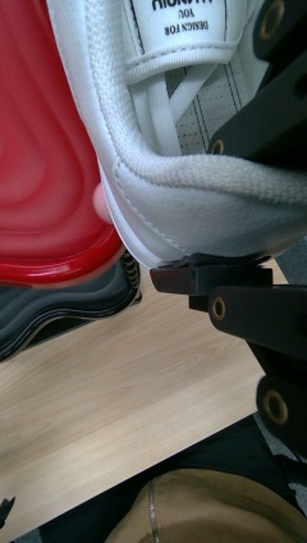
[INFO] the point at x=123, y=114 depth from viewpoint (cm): 8
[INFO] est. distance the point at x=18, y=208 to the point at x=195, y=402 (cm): 41
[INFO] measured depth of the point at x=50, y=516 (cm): 41
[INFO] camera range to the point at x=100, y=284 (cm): 41
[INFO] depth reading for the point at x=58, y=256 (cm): 19
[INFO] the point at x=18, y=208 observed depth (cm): 19
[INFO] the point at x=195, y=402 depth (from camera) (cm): 46
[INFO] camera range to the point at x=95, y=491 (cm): 42
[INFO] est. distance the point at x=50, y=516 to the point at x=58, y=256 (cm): 45
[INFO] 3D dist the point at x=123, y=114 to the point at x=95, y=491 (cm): 52
